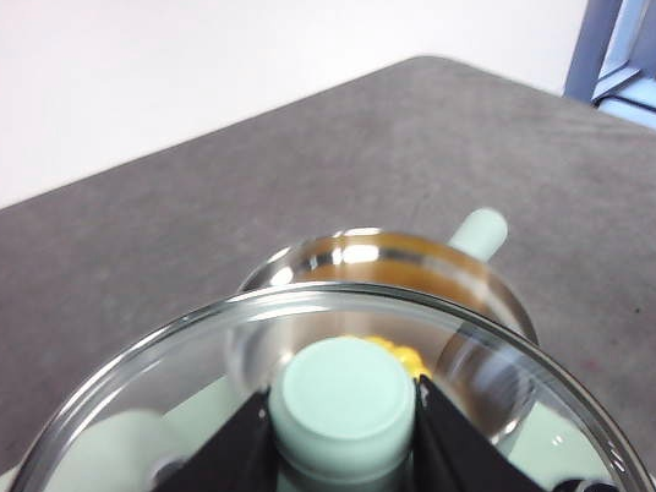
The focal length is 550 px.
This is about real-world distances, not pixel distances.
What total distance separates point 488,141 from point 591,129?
0.522ft

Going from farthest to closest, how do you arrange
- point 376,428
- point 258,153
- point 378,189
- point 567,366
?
1. point 258,153
2. point 378,189
3. point 567,366
4. point 376,428

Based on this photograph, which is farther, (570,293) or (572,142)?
(572,142)

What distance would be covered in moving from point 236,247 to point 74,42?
0.264m

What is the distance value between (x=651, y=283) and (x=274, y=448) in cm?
52.0

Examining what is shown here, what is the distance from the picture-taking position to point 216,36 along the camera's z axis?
0.684m

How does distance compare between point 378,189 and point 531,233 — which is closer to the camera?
point 531,233

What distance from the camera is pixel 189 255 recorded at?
0.540m

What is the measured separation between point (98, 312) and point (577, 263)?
444mm

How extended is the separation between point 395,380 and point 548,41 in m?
1.383

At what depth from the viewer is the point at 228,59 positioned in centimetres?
71.0

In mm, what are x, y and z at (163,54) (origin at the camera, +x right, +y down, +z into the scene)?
(-186, -217, 647)

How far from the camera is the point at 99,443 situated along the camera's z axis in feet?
0.493

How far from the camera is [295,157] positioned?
2.268ft

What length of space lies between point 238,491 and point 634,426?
1.321ft

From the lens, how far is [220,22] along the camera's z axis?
680mm

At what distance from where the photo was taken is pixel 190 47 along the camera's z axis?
66.7 cm

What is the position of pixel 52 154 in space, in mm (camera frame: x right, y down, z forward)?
(-294, -97, 609)

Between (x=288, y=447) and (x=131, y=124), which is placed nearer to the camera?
(x=288, y=447)

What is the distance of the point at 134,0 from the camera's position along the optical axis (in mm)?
598

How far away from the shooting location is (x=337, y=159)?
0.691 metres

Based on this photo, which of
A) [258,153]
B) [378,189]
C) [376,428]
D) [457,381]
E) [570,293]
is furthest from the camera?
[258,153]

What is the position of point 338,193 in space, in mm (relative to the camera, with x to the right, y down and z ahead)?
(12, -59, 631)
